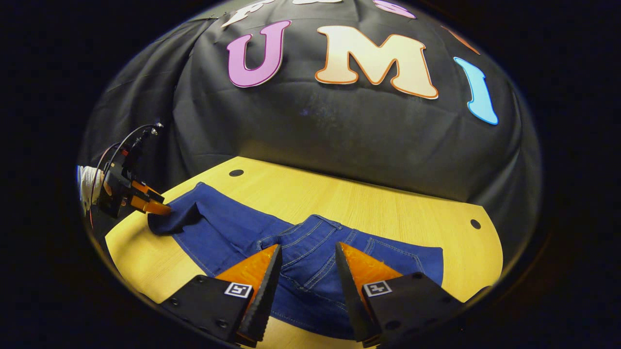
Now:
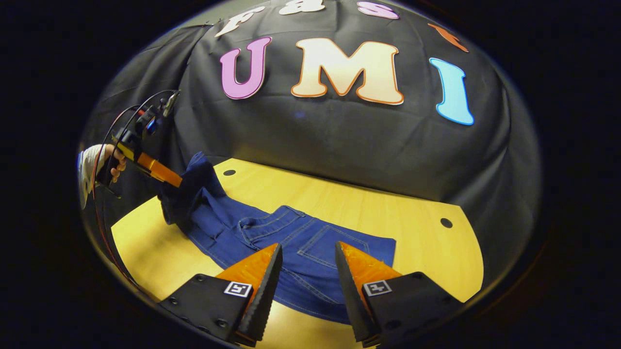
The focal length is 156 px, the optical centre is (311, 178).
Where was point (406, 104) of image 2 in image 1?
[440, 100]
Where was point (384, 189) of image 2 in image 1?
[414, 191]
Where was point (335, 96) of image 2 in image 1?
[368, 85]
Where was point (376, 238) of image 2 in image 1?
[425, 248]
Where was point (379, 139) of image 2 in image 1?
[414, 136]
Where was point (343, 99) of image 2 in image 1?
[376, 89]
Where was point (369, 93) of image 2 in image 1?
[404, 85]
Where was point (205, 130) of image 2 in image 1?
[207, 124]
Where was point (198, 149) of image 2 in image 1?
[199, 146]
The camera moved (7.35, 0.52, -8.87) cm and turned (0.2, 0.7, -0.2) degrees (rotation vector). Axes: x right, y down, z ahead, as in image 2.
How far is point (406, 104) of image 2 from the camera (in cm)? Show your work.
Match in image 1: (440, 100)
Lens distortion: too large to triangulate
Depth ≈ 36.8 cm
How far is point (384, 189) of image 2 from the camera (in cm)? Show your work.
Match in image 1: (414, 191)
Lens distortion: too large to triangulate
Depth ≈ 53.8 cm
